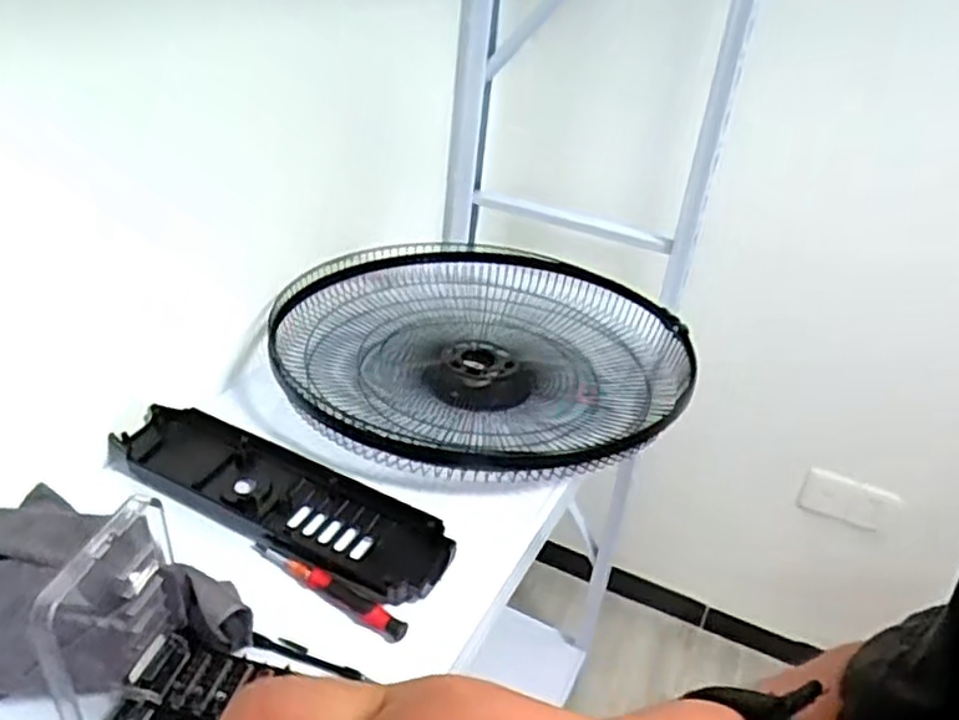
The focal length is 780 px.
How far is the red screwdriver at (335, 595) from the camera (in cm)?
66.0
